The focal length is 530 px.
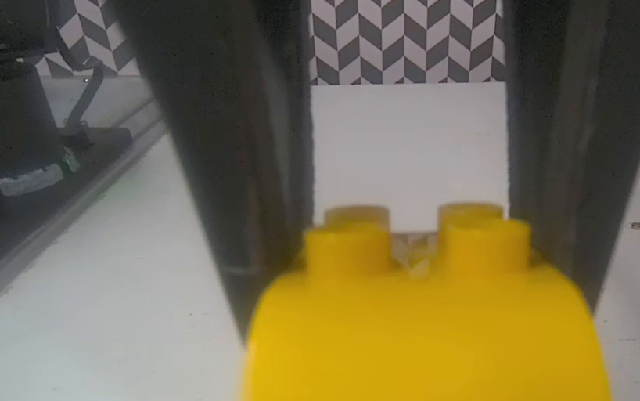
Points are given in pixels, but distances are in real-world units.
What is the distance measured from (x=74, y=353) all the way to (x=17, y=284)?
2.60 inches

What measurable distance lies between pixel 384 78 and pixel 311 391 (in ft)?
1.770

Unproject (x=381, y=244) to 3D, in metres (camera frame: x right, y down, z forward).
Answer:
(0.008, 0.005, 0.062)

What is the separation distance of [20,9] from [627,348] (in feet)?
1.049

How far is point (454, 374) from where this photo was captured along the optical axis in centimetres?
4.9

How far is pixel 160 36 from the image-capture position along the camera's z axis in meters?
0.057

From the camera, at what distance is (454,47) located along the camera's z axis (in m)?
0.553

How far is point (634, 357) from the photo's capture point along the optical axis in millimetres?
179

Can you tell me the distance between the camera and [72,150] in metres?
0.381

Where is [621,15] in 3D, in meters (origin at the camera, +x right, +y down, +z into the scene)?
(0.031, -0.017, 0.054)

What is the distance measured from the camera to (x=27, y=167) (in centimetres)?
31.7

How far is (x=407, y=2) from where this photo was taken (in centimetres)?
54.5

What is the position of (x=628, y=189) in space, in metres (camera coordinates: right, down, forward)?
(0.035, -0.001, 0.058)

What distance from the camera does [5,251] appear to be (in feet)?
0.890

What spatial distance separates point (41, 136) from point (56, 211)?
0.043m

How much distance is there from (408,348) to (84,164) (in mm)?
353

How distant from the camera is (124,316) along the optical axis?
224 millimetres

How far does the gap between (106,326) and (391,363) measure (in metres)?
0.195
